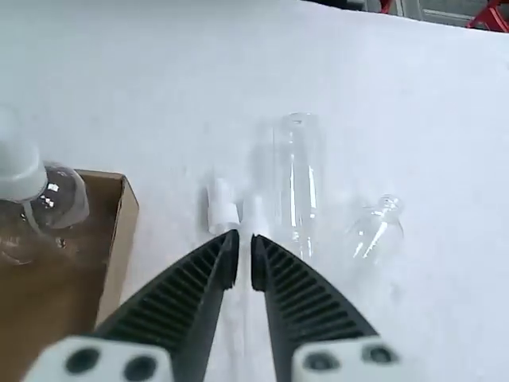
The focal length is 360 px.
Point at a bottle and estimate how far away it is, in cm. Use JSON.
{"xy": [297, 142], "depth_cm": 31.4}
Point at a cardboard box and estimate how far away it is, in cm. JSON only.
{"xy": [53, 298], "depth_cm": 25.4}
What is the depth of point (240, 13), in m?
0.373
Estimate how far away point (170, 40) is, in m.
0.351
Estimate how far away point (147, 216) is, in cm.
27.8
